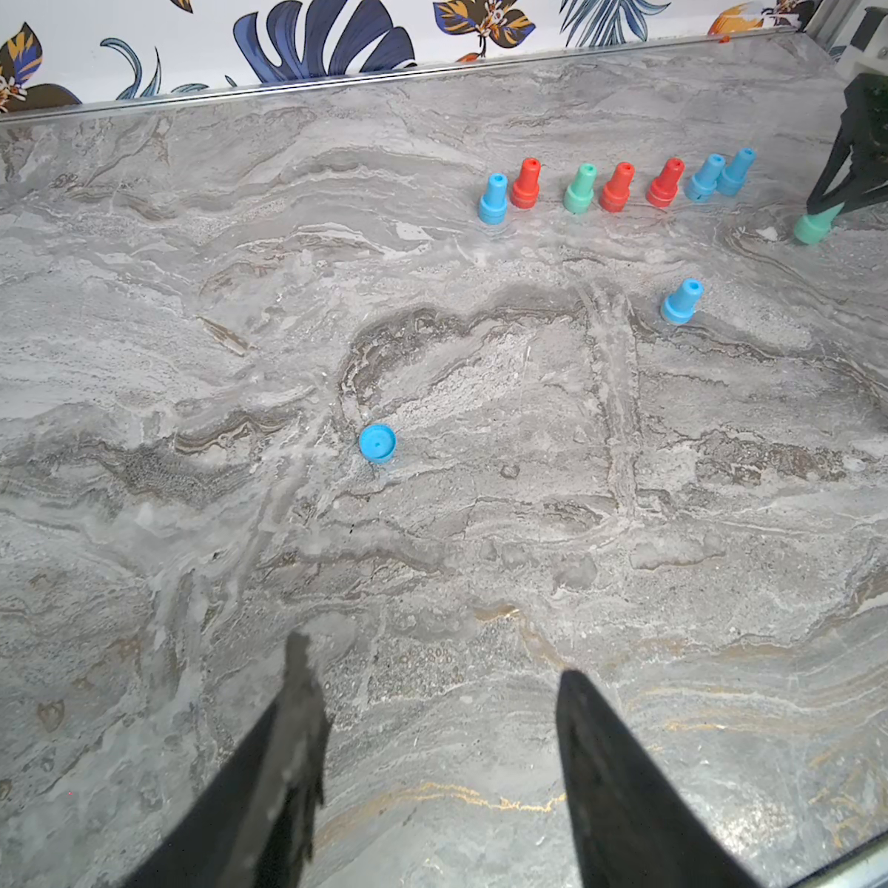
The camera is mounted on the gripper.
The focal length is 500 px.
Would moving the gripper 10 cm in its pointing direction leave it still before the blue cap at pixel [379, 439]? Write 1 for yes and 0 for no.
1
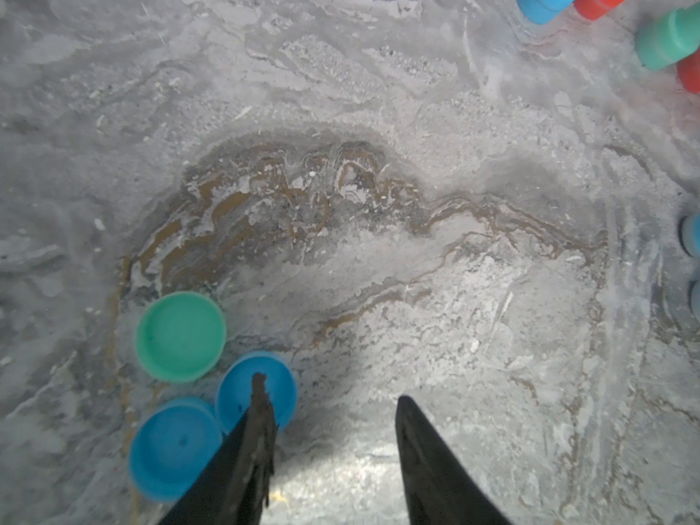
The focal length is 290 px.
Would moving the gripper 3 cm in its pointing direction leave it still before the round green plastic cap at pixel [181, 329]? Write 1 for yes and 0 for no.
0
